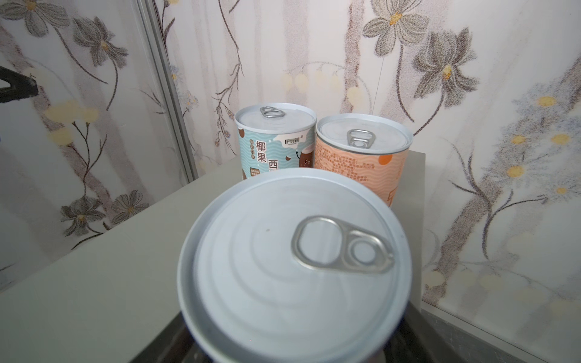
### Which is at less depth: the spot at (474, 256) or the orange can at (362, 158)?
It looks like the orange can at (362, 158) is nearer.

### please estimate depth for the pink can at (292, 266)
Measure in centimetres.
The pink can at (292, 266) sits about 7.4 cm away.

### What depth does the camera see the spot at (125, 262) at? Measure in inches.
That's 5.3 in.

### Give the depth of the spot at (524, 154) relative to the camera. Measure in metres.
Somewhere near 0.309 m.

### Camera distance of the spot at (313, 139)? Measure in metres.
It's roughly 0.182 m from the lens.

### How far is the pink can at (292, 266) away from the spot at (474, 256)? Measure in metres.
Roughly 0.492 m.

